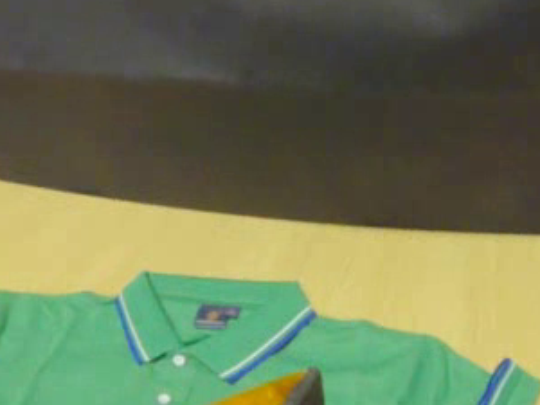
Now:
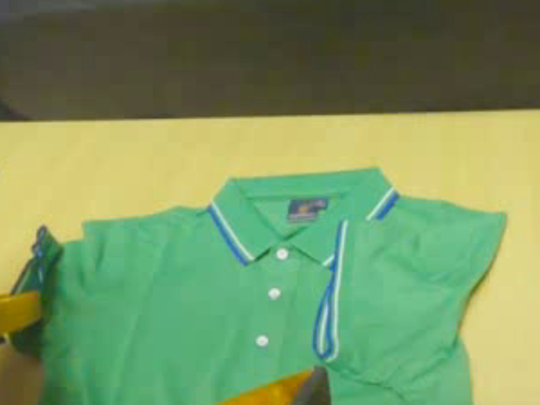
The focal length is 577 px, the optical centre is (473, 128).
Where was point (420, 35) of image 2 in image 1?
[357, 140]
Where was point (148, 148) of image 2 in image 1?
[73, 224]
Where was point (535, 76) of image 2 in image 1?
[481, 194]
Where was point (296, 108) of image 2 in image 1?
[226, 204]
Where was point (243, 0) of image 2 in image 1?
[177, 84]
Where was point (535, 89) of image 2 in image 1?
[480, 207]
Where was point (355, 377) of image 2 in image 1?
out of view
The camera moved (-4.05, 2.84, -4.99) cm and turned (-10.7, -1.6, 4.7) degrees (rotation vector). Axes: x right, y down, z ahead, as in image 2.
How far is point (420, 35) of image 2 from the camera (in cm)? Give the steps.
In image 1: (357, 140)
Lens distortion: too large to triangulate
Depth ≈ 56.0 cm
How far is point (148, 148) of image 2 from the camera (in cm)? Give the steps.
In image 1: (73, 224)
Lens distortion: too large to triangulate
Depth ≈ 59.1 cm
